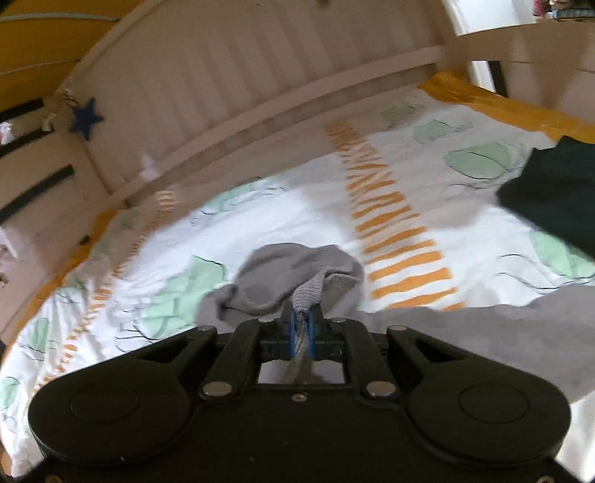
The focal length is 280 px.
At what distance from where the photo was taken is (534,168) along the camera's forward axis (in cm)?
30.7

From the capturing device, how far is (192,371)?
66mm

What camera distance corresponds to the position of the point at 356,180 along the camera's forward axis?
578 millimetres

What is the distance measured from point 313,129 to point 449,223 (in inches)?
31.54

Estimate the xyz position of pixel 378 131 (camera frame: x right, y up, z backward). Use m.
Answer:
(0.240, 0.346, -0.788)

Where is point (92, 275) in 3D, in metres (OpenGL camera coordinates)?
(-0.761, -0.116, -0.799)

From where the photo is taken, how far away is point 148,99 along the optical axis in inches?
40.85

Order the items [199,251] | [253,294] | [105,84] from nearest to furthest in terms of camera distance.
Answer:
[253,294]
[199,251]
[105,84]

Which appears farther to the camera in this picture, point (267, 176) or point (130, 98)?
point (130, 98)

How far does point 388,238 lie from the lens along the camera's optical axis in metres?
0.38

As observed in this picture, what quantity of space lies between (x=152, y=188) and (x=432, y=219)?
1319 millimetres

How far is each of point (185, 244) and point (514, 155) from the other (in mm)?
782

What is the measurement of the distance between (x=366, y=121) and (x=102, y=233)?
1.27 m

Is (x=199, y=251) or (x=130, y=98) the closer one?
(x=199, y=251)

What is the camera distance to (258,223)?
2.053 feet

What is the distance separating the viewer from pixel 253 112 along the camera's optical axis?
1.04 metres

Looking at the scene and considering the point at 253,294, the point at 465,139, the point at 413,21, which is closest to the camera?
the point at 253,294

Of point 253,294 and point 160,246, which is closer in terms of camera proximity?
point 253,294

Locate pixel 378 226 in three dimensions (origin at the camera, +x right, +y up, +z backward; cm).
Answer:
(11.9, 2.6, -41.7)

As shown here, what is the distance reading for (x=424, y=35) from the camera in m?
0.82

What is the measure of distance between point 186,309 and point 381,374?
1.573 ft

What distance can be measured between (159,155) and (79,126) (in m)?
0.56

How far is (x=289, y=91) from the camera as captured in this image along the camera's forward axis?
1.01m
